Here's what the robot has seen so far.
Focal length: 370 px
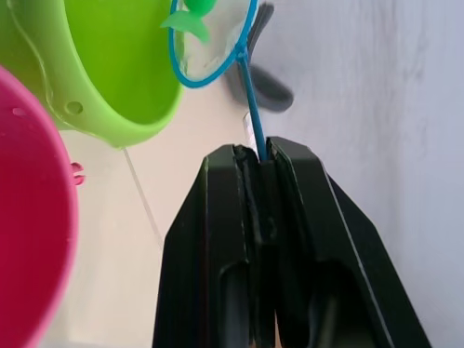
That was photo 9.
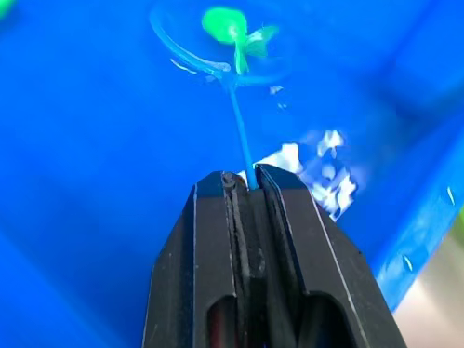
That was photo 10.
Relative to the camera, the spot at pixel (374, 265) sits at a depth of 9.5 cm.
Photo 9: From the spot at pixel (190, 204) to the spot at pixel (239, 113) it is 39.2 cm.
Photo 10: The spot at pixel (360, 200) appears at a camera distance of 16.7 cm.
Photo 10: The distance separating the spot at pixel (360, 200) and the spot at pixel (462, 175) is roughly 6.2 cm.
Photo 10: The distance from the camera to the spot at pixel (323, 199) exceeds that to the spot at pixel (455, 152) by 5.8 cm.
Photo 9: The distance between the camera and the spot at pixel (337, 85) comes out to 59.8 cm.
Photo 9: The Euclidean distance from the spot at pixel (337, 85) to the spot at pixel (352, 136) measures 9.7 cm.
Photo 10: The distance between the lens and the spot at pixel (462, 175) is 10.7 cm.
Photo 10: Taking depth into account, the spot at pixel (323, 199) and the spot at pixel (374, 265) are 7.4 cm apart.
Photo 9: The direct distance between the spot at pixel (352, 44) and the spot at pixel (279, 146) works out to 54.6 cm.
